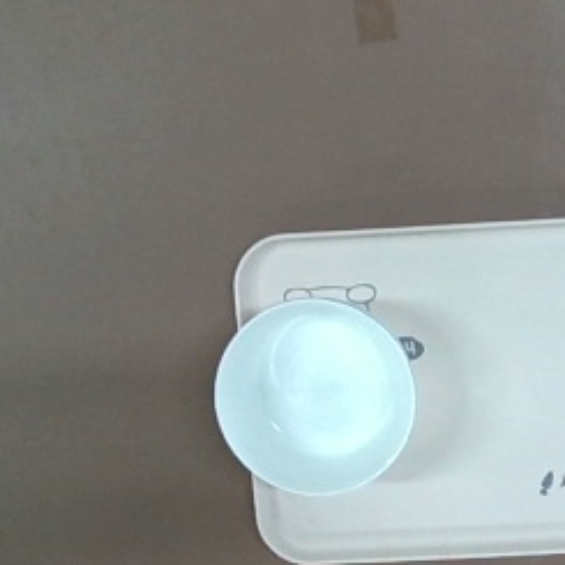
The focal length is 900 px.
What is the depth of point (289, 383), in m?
0.57
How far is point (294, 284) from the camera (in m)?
0.57
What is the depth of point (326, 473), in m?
0.56
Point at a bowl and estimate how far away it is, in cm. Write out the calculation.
Pixel: (319, 400)
Edge pixels: (215, 398), (416, 398)
Span in the image = 416 - 215 = 201 px
Actual span ≈ 12.0 cm
Depth = focal length · actual span / span in the image = 900 · 12.0 / 201 = 53.7 cm
